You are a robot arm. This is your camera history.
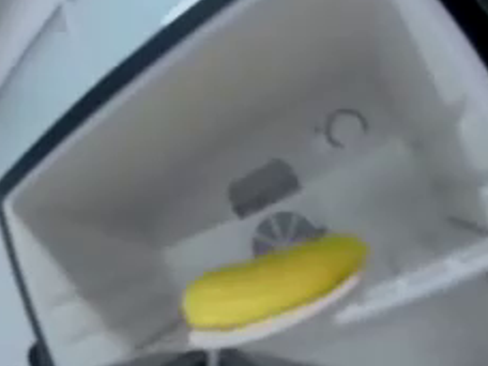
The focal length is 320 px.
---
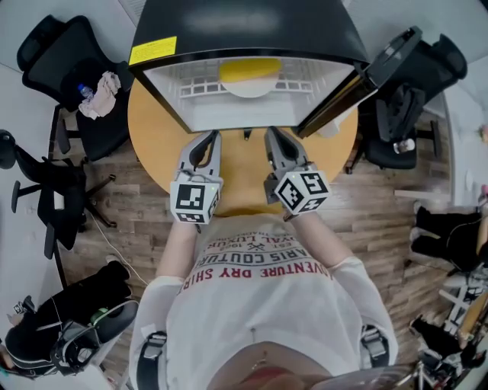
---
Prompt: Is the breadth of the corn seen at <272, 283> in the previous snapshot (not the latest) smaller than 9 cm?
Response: yes

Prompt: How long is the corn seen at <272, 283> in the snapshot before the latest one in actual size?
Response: ~14.6 cm

